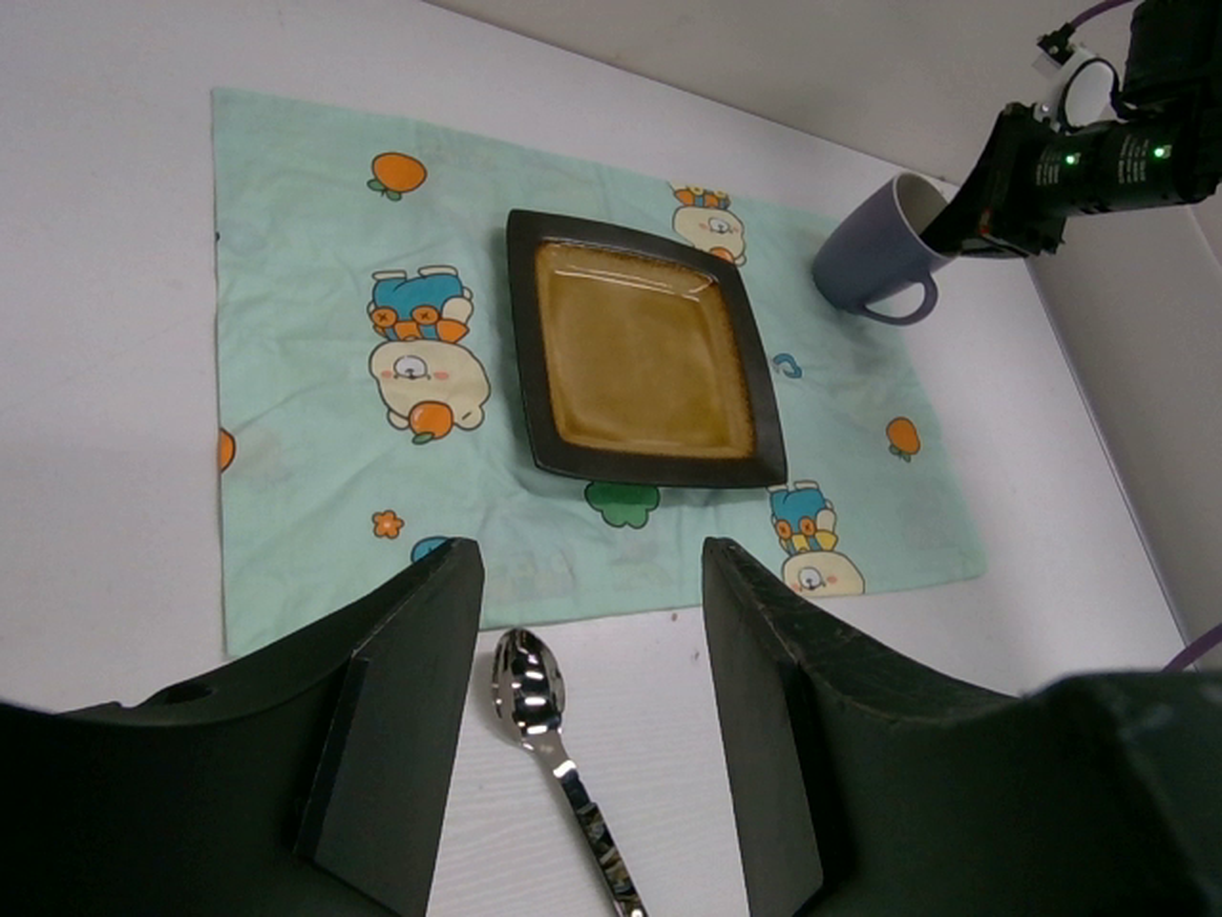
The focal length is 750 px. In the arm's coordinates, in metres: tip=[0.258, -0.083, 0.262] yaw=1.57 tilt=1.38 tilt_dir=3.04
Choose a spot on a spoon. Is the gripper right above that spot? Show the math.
Spoon: pixel (527, 682)
Going straight down, the gripper lands at: (367, 725)
Offset right in the picture ≈ 0.073 m
Offset up in the picture ≈ 0.022 m
Picture right, in the arm's axes = (cos(yaw), sin(yaw)) = (cos(1.57), sin(1.57)) = (0.001, 1.000)
Picture up, in the arm's axes = (-sin(yaw), cos(yaw)) = (-1.000, 0.001)
Move = offset right × picture right + offset up × picture up = 0.073 × (0.001, 1.000) + 0.022 × (-1.000, 0.001) = (-0.022, 0.073) m
Target = tip + move = (0.258, -0.083) + (-0.022, 0.073) = (0.236, -0.010) m
Length of the move = √((-0.022)² + 0.073²) = 0.076 m
Lined up (within 0.02 m)? 0.076 ≥ 0.02, so no
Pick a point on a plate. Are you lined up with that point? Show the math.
Plate: pixel (642, 363)
Going straight down, the gripper lands at: (367, 725)
Offset right in the picture ≈ 0.151 m
Offset up in the picture ≈ 0.248 m
Picture right, in the arm's axes = (cos(yaw), sin(yaw)) = (cos(1.57), sin(1.57)) = (0.001, 1.000)
Picture up, in the arm's axes = (-sin(yaw), cos(yaw)) = (-1.000, 0.001)
Move = offset right × picture right + offset up × picture up = 0.151 × (0.001, 1.000) + 0.248 × (-1.000, 0.001) = (-0.248, 0.151) m
Target = tip + move = (0.258, -0.083) + (-0.248, 0.151) = (0.010, 0.068) m
Length of the move = √((-0.248)² + 0.151²) = 0.290 m
Lined up (within 0.02 m)? 0.290 ≥ 0.02, so no
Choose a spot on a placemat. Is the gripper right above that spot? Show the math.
Placemat: pixel (363, 277)
Going straight down, the gripper lands at: (367, 725)
Offset right in the picture ≈ -0.038 m
Offset up in the picture ≈ 0.256 m
Picture right, in the arm's axes = (cos(yaw), sin(yaw)) = (cos(1.57), sin(1.57)) = (0.001, 1.000)
Picture up, in the arm's axes = (-sin(yaw), cos(yaw)) = (-1.000, 0.001)
Move = offset right × picture right + offset up × picture up = -0.038 × (0.001, 1.000) + 0.256 × (-1.000, 0.001) = (-0.256, -0.038) m
Target = tip + move = (0.258, -0.083) + (-0.256, -0.038) = (0.002, -0.121) m
Length of the move = √((-0.256)² + (-0.038)²) = 0.259 m
Lined up (within 0.02 m)? 0.259 ≥ 0.02, so no
